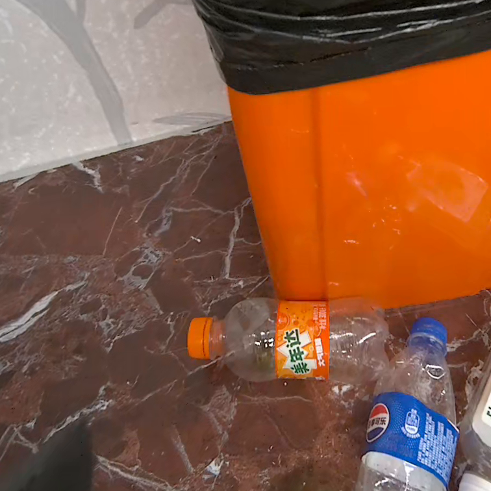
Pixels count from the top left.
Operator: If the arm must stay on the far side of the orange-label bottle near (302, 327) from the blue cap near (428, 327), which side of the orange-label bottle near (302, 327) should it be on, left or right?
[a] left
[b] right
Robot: a
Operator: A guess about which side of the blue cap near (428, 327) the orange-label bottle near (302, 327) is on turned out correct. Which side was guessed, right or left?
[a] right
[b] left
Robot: b
